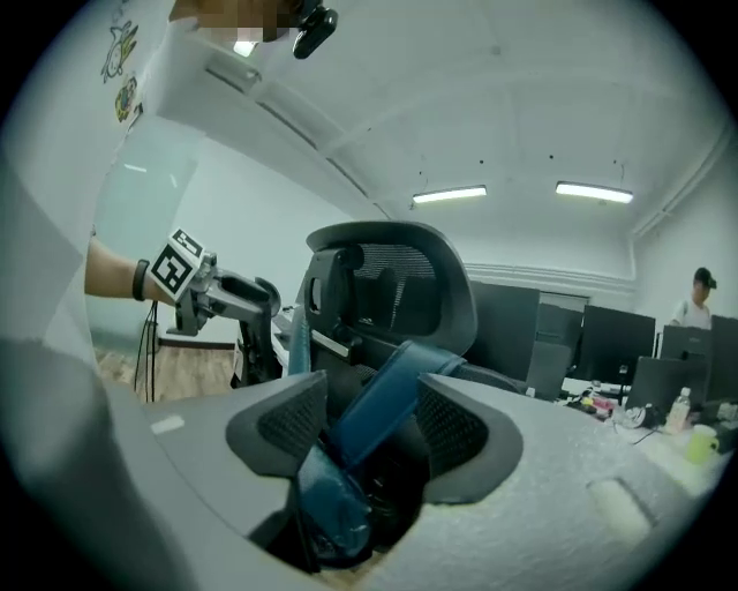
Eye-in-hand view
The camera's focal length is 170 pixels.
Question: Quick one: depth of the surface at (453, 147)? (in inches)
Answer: around 75.1 inches

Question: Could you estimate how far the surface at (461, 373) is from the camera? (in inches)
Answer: around 6.2 inches

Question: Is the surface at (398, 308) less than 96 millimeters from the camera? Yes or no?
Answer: no

